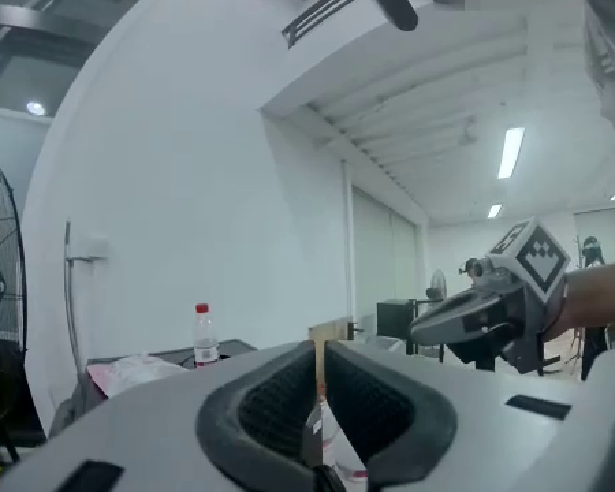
Looking at point (219,239) and point (473,175), the one further back is point (473,175).
Looking at point (185,123) and point (309,208), the one further back is point (309,208).
Looking at point (264,299) and point (145,181), the one further back is point (264,299).
The depth at point (239,187) is 1.23 m.
The real-world distance between point (264,299) and point (185,123) is approximately 1.16 m.
